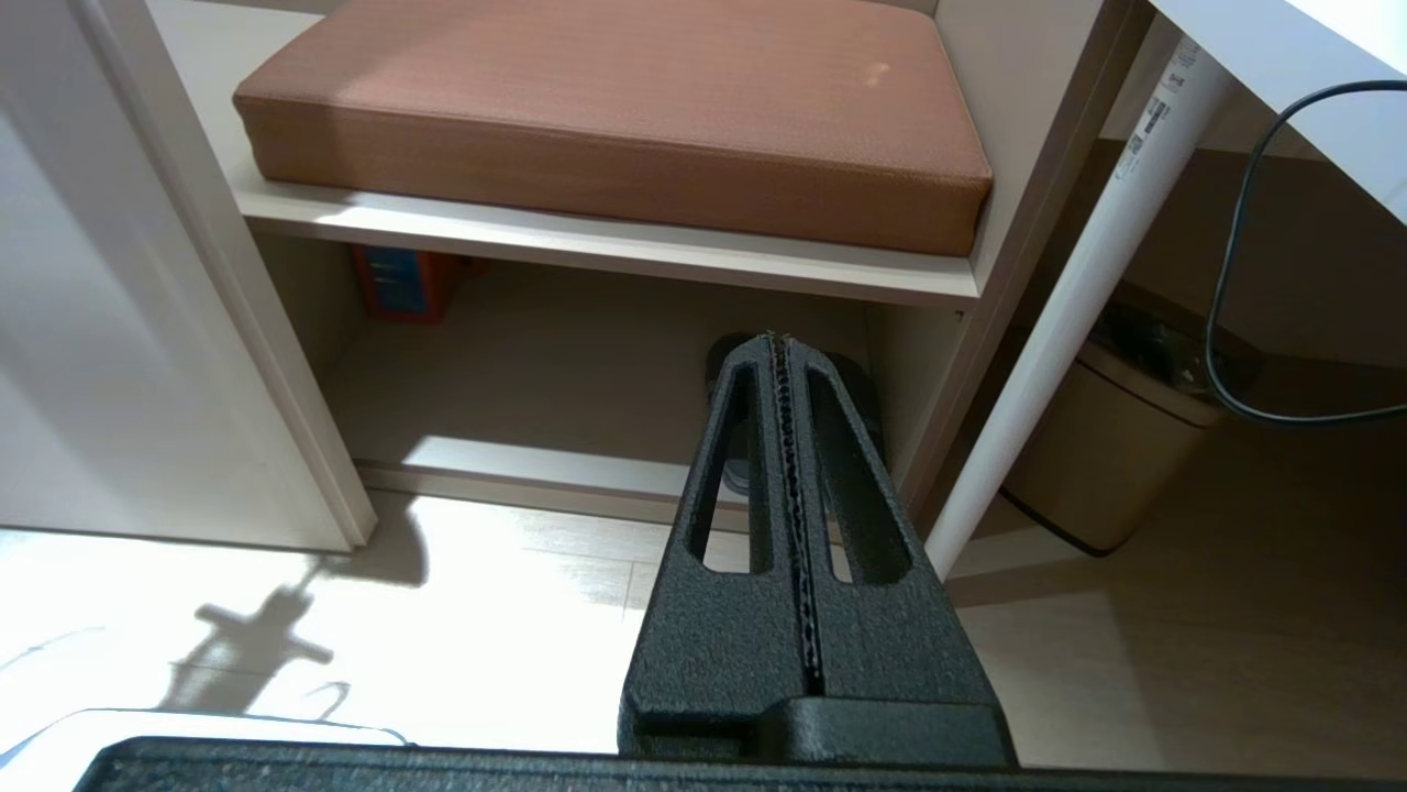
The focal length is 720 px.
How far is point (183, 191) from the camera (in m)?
0.546
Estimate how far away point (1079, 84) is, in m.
0.512
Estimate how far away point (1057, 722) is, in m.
0.820
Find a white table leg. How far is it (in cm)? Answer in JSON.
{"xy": [1194, 84], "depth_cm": 43.2}
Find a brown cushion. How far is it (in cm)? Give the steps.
Position in the image: (760, 117)
Opposite edges: (272, 57), (975, 135)
Size in pixels = sqrt((975 - 272)**2 + (135 - 57)**2) = 707 px
Physical size ~ 67.5 cm
Distance from the camera = focal length * physical size / size in pixels = 720 * 67.5 / 707 = 68.7 cm
